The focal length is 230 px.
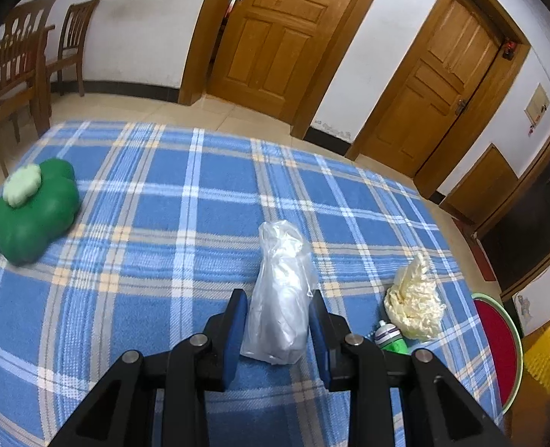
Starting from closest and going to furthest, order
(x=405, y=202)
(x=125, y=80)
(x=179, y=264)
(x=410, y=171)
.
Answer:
(x=179, y=264)
(x=405, y=202)
(x=125, y=80)
(x=410, y=171)

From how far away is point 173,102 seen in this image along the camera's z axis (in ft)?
4.850

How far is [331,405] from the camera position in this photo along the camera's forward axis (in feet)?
0.342

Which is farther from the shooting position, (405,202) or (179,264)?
(405,202)

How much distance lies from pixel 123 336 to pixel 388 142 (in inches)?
85.53

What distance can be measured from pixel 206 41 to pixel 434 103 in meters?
1.859

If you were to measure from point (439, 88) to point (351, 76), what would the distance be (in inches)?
35.26

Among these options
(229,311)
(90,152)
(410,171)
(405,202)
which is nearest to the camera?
(229,311)

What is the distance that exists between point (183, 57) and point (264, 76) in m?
0.642

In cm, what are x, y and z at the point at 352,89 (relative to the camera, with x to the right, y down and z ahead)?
(51.8, -91.7, 133.4)

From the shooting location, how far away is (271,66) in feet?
4.890

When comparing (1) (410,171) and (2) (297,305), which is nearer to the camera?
(2) (297,305)

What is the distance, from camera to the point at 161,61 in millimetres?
1233

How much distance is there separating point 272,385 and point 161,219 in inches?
5.16

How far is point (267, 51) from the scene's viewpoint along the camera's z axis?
4.627 feet

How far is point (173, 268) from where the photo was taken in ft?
0.438

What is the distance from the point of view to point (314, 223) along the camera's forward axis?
0.204 metres

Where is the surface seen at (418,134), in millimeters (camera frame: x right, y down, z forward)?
(1283, -824, 1716)

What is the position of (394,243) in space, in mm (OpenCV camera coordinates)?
(129, 20, 229)

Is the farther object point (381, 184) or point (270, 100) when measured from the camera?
point (270, 100)

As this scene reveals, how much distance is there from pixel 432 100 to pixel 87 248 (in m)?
2.248

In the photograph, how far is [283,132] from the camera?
5.360ft

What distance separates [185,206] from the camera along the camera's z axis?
0.169 metres
